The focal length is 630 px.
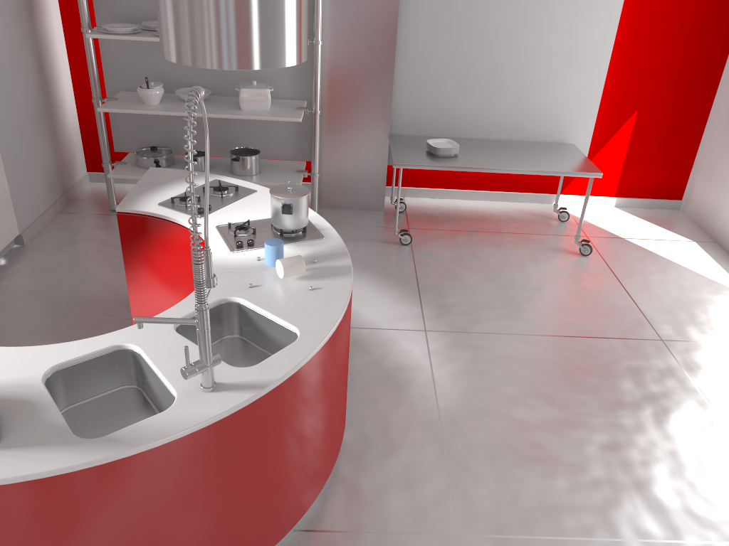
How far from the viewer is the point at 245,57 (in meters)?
2.54

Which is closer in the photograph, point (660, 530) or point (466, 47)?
point (660, 530)

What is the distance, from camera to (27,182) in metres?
4.66

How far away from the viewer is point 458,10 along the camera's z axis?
480 centimetres

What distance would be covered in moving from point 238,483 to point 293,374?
40 centimetres

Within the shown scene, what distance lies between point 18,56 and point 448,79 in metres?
3.18

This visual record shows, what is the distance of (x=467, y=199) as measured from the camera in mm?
5860

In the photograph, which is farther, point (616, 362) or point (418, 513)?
point (616, 362)

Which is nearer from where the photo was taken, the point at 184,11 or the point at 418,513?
the point at 184,11

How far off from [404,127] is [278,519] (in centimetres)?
363

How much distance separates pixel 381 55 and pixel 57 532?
13.3 feet

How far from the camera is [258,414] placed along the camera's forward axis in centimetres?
204

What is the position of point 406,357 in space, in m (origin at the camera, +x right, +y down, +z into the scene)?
(0.25, 0.50, 3.68)

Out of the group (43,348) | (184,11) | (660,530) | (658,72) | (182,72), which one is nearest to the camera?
(43,348)

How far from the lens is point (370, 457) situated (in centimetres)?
298

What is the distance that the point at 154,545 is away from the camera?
197cm

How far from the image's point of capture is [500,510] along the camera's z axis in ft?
9.02

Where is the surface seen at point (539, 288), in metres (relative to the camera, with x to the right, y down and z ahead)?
(1.24, 0.11, 4.47)

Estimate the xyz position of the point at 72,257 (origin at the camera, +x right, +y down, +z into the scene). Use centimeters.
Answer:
(-208, -11, 451)

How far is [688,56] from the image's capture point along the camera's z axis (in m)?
5.27

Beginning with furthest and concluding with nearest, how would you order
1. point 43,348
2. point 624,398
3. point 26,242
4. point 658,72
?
point 658,72 > point 26,242 > point 624,398 > point 43,348

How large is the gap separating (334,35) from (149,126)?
171 centimetres

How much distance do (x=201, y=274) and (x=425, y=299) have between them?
103 inches
